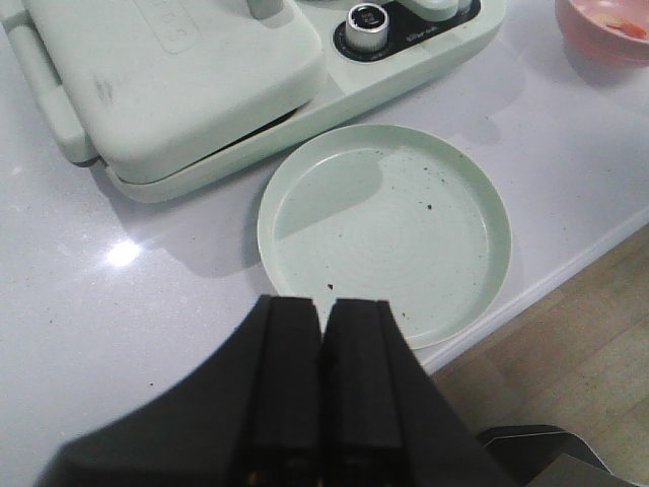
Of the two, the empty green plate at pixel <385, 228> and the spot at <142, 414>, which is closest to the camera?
Should be the spot at <142, 414>.
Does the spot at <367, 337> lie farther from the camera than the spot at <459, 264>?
No
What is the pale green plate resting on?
The plate is resting on a white tabletop.
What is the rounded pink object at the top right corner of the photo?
It appears to be a bowl, only part of which is in view.
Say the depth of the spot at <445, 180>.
Maybe 40.1 centimeters.
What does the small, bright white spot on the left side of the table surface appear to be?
It appears to be the reflection of a light on the glossy surface.
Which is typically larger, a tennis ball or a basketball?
A basketball is typically larger than a tennis ball.
